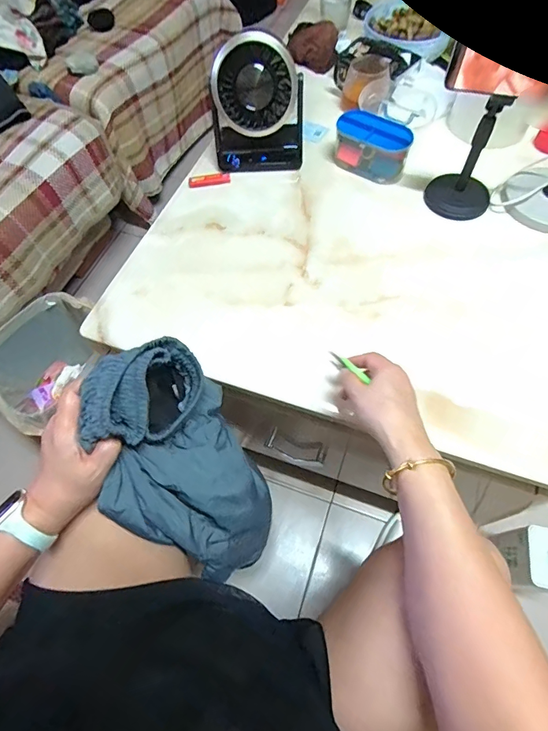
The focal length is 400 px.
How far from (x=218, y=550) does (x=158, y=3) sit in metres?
1.611

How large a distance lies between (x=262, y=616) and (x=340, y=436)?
0.491 metres

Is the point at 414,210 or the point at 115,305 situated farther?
the point at 414,210

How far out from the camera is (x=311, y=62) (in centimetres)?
95.0

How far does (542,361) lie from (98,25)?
1.492 m

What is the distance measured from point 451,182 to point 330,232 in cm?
24.6

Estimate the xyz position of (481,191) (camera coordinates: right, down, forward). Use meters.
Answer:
(0.371, -0.310, 0.712)

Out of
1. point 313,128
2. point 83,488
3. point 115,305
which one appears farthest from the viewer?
point 313,128

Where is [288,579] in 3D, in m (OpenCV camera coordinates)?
(0.029, 0.443, 0.826)

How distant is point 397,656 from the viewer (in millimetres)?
354

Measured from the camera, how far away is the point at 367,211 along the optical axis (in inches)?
28.48

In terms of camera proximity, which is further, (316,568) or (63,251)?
(63,251)

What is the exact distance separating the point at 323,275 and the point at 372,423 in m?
0.319

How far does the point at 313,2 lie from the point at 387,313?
3.390ft

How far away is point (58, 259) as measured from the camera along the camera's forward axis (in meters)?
0.970

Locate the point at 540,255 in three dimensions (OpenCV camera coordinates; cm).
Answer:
(44.2, -18.2, 66.1)

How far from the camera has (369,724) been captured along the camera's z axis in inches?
13.71

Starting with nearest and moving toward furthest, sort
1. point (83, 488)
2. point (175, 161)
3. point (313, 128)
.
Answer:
point (83, 488)
point (313, 128)
point (175, 161)

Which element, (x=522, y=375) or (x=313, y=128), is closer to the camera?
(x=522, y=375)

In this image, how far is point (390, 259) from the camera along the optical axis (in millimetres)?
668

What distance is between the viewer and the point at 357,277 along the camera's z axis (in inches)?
25.49

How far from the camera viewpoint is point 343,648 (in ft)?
1.288

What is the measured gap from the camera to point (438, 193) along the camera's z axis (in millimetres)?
723
